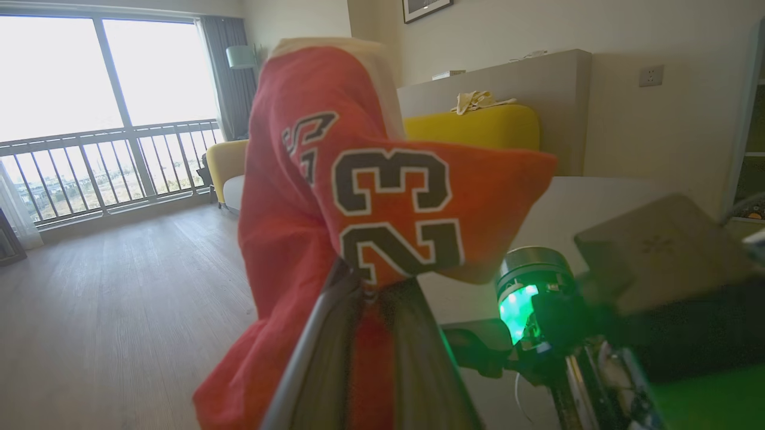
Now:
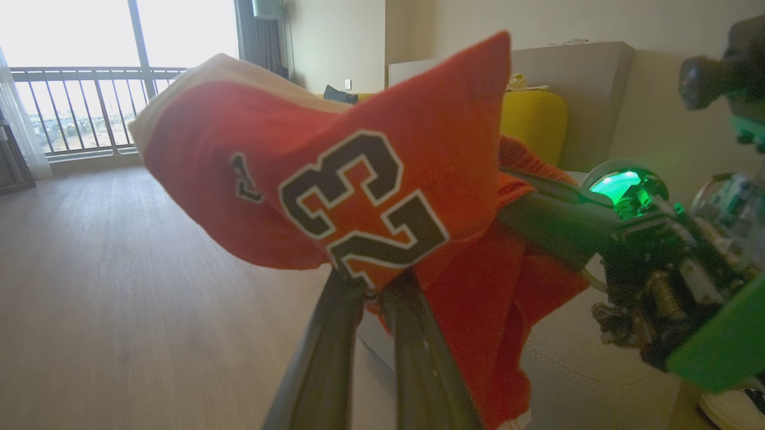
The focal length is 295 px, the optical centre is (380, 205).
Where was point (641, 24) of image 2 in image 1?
[594, 30]
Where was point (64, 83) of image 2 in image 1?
[49, 152]
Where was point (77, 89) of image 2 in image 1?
[62, 156]
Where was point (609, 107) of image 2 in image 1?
[577, 110]
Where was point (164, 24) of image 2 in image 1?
[144, 83]
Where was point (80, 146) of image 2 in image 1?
[69, 210]
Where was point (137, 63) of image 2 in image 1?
[120, 124]
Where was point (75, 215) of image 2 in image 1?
[68, 283]
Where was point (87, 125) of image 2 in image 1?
[75, 187]
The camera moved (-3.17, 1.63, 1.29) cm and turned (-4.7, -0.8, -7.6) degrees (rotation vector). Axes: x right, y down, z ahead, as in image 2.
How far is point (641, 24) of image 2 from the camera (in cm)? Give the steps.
Match in image 1: (594, 30)
Lens distortion: too large to triangulate
Depth ≈ 120.2 cm
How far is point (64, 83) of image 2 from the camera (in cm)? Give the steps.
Match in image 1: (49, 152)
Lens distortion: too large to triangulate
Depth ≈ 230.6 cm
